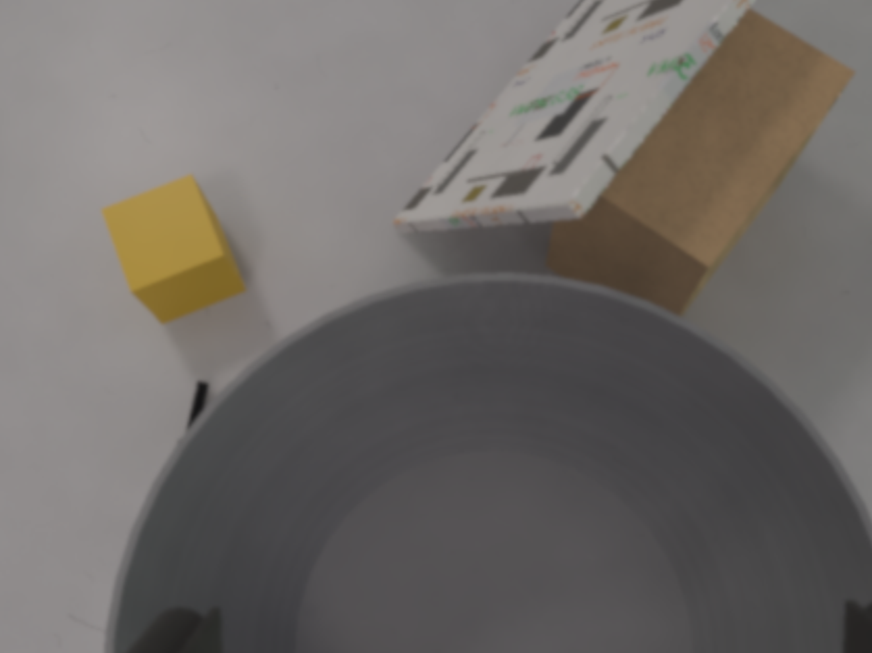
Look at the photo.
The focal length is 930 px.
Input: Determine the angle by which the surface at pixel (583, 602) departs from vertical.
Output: 90 deg.
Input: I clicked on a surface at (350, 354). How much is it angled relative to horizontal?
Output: 85 deg.
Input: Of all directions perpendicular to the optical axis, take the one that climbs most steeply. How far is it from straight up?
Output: 71 deg.
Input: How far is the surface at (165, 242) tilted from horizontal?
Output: 0 deg.
